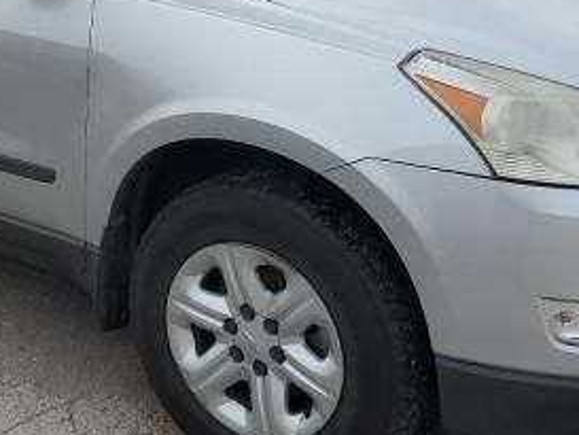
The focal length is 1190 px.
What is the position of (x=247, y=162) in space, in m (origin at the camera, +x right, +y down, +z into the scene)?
(-0.10, -0.13, 2.87)

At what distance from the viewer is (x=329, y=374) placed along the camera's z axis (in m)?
2.74

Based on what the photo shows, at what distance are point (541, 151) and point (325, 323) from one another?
0.62 meters

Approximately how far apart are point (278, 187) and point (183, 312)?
0.44m

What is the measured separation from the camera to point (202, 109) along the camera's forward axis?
8.98 feet

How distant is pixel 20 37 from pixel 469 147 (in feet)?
4.22

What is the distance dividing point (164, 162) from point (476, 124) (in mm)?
870

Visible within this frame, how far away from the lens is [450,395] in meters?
2.61

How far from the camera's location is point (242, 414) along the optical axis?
2.96m

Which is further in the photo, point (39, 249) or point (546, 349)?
point (39, 249)

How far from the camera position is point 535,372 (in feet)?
8.26

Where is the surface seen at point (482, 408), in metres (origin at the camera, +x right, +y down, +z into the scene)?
(0.40, 0.40, 2.58)

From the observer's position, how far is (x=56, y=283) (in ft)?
13.7

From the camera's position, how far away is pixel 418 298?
2.59 metres

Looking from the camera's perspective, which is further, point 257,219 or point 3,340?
point 3,340

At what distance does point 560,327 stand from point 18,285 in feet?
7.30

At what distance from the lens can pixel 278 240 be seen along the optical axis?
270 cm

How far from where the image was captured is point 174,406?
10.1ft

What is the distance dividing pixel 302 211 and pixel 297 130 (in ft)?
0.61

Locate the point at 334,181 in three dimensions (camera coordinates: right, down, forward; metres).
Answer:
(0.09, -0.08, 2.57)
